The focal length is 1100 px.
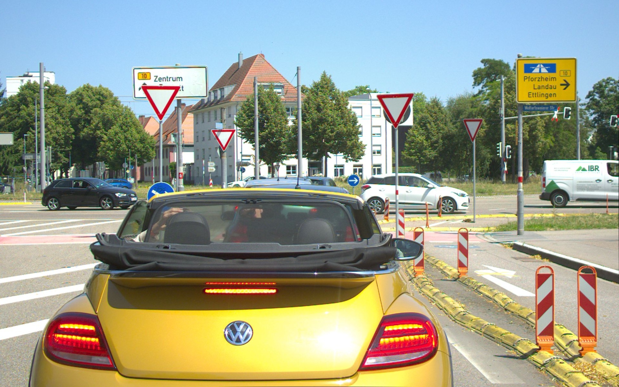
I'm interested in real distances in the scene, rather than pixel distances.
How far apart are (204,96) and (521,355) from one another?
61.7 ft

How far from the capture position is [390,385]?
4290 mm

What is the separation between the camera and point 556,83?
1077 inches

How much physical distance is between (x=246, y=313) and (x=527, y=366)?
16.7 ft

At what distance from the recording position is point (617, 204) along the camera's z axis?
37.2m

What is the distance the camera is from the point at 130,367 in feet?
13.8

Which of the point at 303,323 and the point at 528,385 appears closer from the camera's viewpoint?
the point at 303,323

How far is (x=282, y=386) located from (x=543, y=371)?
5.02 meters

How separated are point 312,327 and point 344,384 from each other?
262mm

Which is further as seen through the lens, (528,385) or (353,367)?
(528,385)

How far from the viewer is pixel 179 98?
2313 centimetres

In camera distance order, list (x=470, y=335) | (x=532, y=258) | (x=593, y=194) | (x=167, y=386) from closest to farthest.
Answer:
(x=167, y=386), (x=470, y=335), (x=532, y=258), (x=593, y=194)

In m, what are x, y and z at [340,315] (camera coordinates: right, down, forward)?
(0.13, 0.50, 4.39)

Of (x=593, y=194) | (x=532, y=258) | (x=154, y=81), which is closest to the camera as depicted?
(x=532, y=258)

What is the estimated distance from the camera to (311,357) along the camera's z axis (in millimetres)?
4187

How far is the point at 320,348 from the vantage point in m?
4.26

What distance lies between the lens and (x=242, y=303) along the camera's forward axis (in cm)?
441

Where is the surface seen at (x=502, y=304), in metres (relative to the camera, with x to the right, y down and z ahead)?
(2.35, 1.38, 13.37)

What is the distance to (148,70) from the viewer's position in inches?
1068

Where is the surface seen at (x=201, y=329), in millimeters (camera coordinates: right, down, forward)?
(-416, 545, 4324)

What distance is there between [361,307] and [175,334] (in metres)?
0.75

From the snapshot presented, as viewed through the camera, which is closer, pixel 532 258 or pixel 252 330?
pixel 252 330

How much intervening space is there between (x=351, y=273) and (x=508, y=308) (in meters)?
8.51
